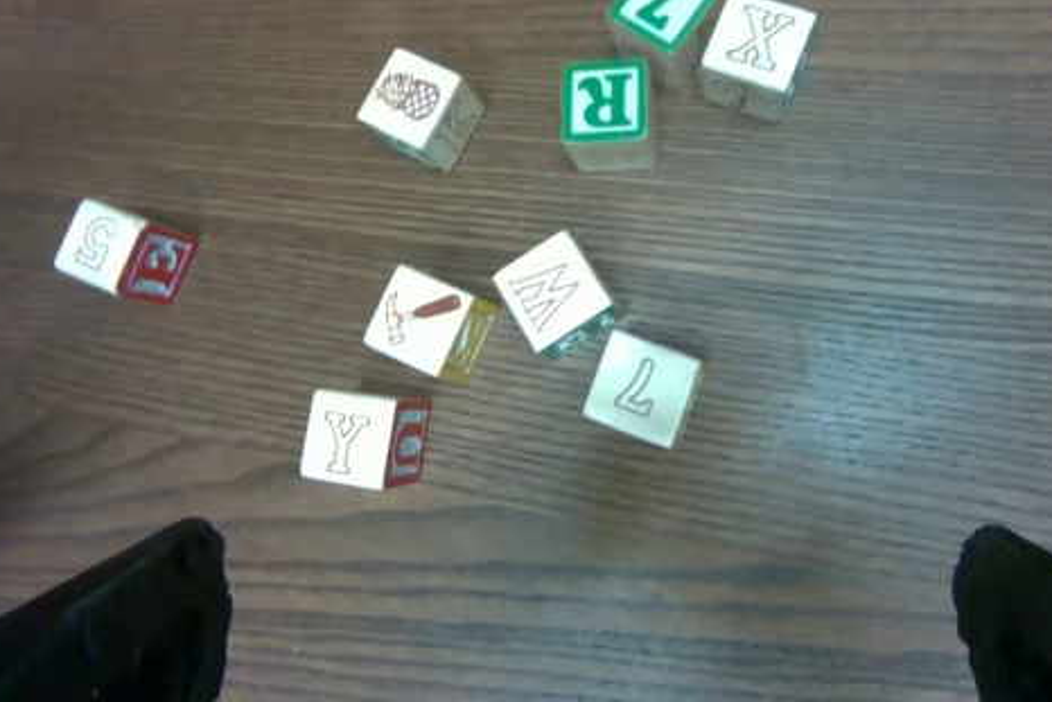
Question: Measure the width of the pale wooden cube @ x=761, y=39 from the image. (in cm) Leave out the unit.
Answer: 3.3

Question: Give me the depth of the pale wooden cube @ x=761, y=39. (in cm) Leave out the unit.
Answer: 24.2

